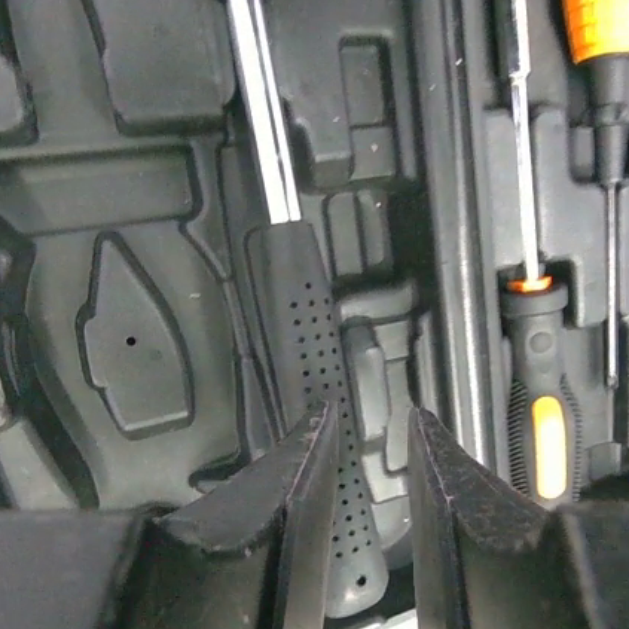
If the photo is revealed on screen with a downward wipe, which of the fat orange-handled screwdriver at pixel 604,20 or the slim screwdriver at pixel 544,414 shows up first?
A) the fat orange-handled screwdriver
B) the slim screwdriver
A
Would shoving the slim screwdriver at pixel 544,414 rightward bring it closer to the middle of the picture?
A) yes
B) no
B
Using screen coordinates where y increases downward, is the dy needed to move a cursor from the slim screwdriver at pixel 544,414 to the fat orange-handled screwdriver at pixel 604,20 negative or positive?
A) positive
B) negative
B
